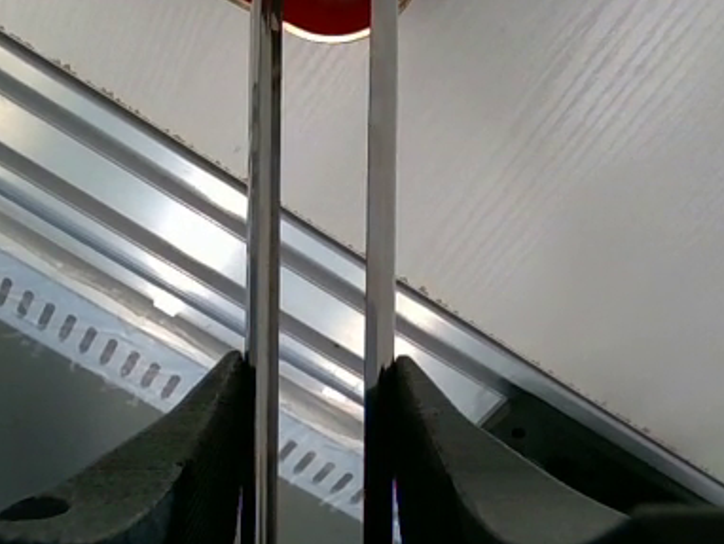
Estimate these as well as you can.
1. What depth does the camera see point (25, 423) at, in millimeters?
379 mm
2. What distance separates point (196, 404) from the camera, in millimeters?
108 mm
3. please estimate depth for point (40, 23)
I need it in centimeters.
27.1 cm
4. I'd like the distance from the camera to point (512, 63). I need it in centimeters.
25.9 cm
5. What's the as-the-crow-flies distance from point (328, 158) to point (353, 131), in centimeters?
1.5 cm
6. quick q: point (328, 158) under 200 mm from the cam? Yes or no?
no
